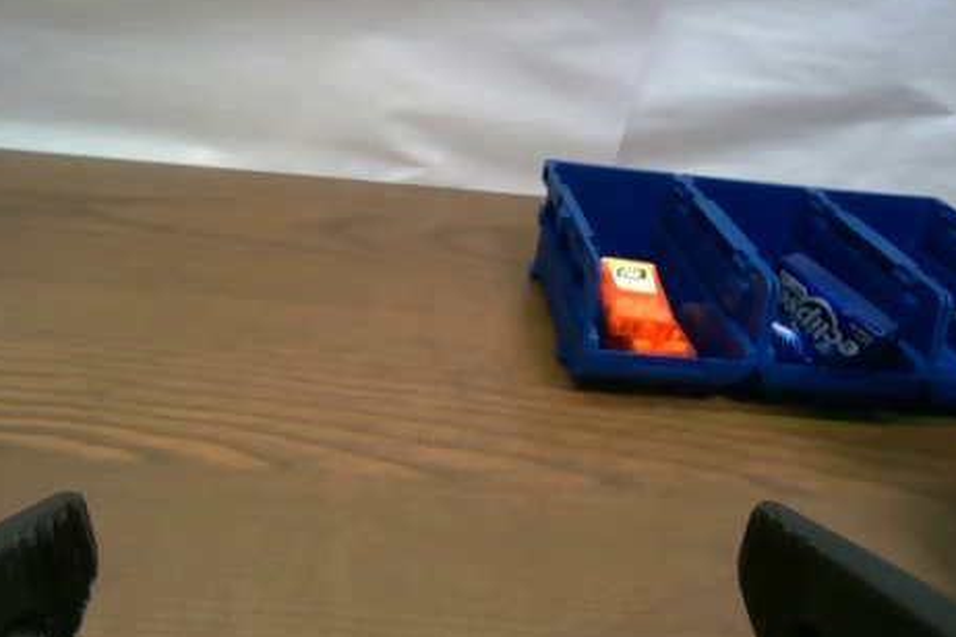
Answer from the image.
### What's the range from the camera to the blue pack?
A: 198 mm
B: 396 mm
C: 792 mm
B

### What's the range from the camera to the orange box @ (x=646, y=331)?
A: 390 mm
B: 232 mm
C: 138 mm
A

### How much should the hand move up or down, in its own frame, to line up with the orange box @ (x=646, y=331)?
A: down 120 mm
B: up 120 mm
A

